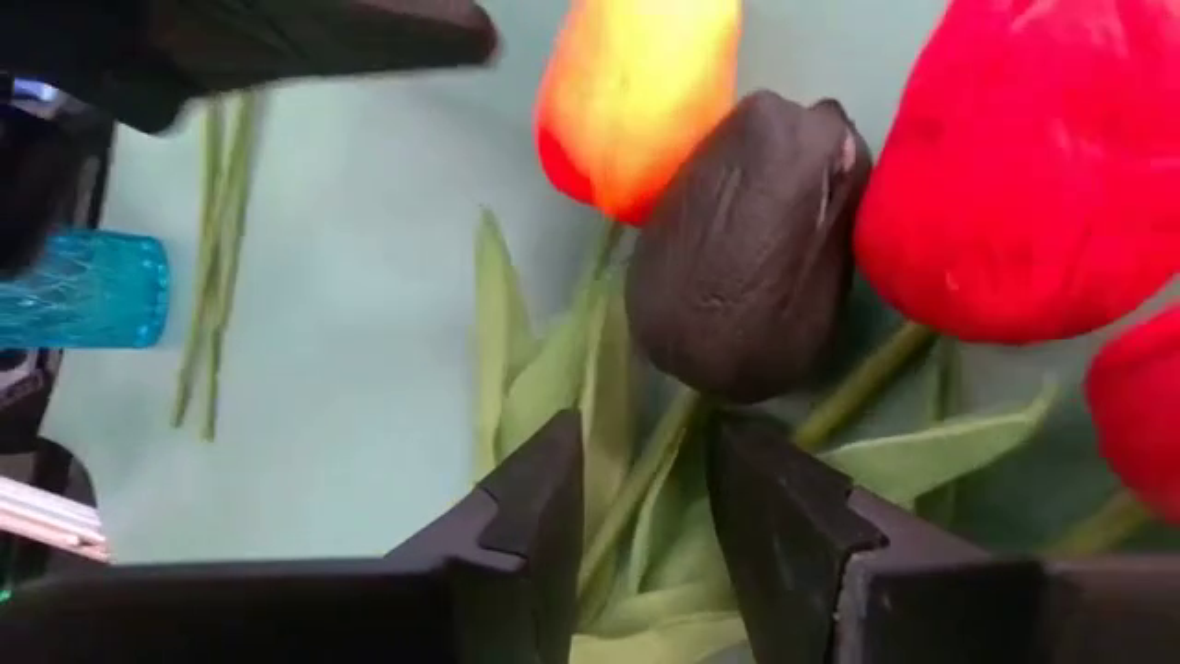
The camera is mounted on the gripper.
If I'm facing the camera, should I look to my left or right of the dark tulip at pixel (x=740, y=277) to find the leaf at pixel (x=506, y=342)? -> right
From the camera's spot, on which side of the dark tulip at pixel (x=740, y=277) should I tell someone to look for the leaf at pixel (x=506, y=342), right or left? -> left
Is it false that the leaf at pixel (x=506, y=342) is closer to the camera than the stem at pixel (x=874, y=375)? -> yes
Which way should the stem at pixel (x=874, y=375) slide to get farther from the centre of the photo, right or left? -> right
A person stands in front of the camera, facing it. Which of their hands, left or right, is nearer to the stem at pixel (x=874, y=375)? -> left
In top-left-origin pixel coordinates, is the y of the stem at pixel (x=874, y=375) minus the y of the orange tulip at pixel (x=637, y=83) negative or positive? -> positive
